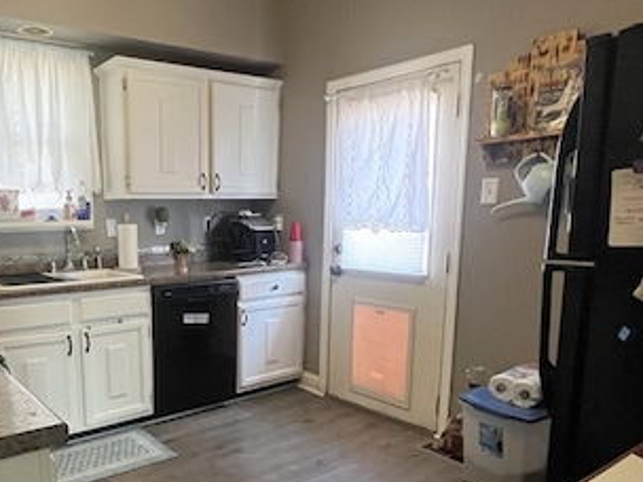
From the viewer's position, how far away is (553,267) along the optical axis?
2.06m

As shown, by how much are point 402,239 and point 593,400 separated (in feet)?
5.56

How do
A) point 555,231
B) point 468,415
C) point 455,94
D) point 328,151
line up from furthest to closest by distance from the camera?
1. point 328,151
2. point 455,94
3. point 468,415
4. point 555,231

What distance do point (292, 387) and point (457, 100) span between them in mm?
2095

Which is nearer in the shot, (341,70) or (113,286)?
(113,286)

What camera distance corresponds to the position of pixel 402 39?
3.41 meters

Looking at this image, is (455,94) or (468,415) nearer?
(468,415)

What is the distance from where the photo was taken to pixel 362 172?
3598 millimetres

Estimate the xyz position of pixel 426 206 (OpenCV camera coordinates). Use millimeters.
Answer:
(531, -172, 3335)

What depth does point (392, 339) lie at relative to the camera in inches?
137

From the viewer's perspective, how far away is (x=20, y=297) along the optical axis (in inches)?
97.3

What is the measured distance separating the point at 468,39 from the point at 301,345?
2.09 meters

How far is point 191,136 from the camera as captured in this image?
3.56m

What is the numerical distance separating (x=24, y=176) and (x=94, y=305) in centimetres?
92

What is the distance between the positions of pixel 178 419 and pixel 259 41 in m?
2.60

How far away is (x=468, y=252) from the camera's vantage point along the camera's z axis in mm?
3145

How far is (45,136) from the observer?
304cm

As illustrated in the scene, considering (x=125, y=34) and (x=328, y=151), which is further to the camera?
(x=328, y=151)

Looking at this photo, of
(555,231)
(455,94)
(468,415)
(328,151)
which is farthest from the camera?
(328,151)

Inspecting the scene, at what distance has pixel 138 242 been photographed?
11.8 ft

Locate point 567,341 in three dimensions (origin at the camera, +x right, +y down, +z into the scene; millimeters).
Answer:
(742, 337, 1941)

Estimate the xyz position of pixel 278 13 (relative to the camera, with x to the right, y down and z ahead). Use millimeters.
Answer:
(-362, -1556, 4025)

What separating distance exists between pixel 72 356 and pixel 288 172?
6.78 ft
